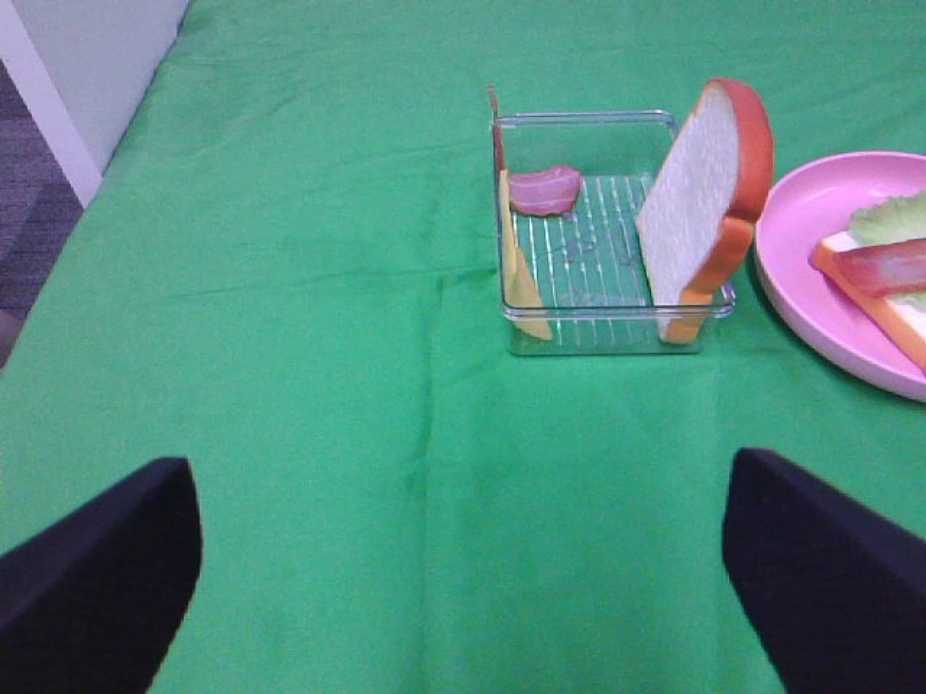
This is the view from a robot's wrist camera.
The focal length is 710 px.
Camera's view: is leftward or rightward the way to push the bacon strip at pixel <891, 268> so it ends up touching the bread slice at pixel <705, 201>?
leftward
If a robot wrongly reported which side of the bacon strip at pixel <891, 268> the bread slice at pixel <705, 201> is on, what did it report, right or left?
right
